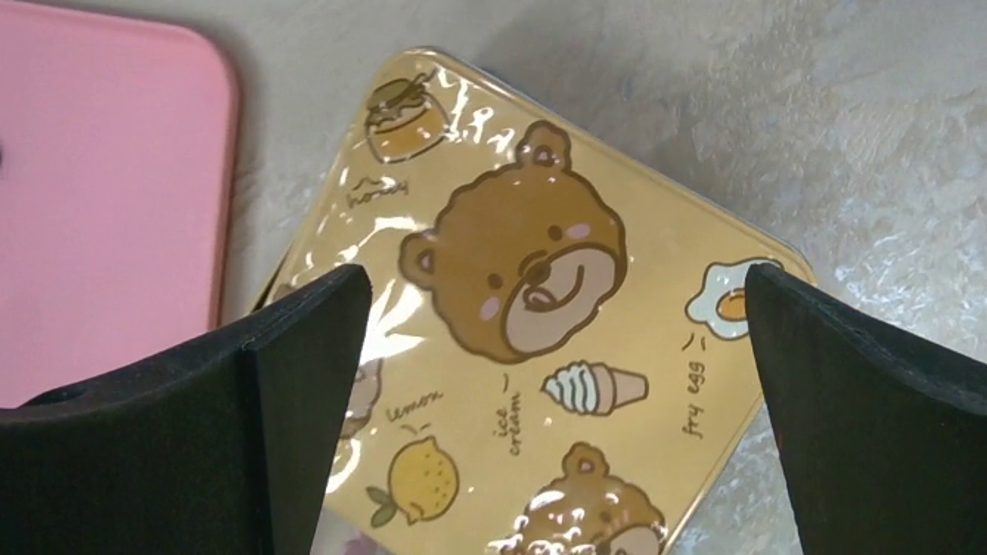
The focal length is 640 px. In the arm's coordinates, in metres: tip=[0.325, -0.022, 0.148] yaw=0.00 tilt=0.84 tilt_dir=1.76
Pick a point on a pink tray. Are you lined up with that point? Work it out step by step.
Pink tray: pixel (83, 245)
Where the gripper would land if lowered vertically: (606, 236)
Offset right in the image ≈ -0.294 m
Offset up in the image ≈ -0.018 m
Image right, in the arm's axes = (cos(yaw), sin(yaw)) = (cos(0.00), sin(0.00)) = (1.000, 0.000)
Image up, in the arm's axes = (-sin(yaw), cos(yaw)) = (0.000, 1.000)
Move = offset right × image right + offset up × image up = -0.294 × (1.000, 0.000) + (-0.018) × (0.000, 1.000) = (-0.294, -0.018) m
Target = tip + move = (0.325, -0.022) + (-0.294, -0.018) = (0.031, -0.040) m
Length of the move = √((-0.294)² + (-0.018)²) = 0.295 m
Lined up (within 0.02 m)? 0.295 ≥ 0.02, so no
